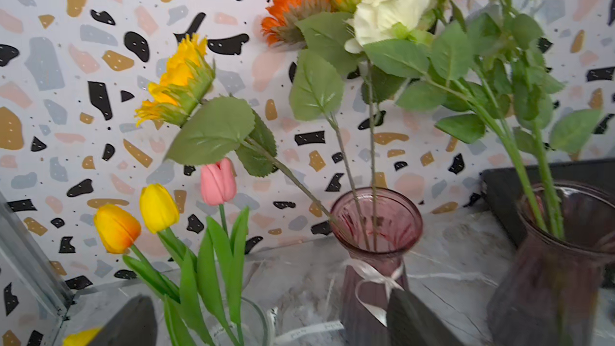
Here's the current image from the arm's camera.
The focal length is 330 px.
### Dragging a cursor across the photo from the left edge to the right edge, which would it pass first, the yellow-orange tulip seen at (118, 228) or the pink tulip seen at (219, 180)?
the yellow-orange tulip

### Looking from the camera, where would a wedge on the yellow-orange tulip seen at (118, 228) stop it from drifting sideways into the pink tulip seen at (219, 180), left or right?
right

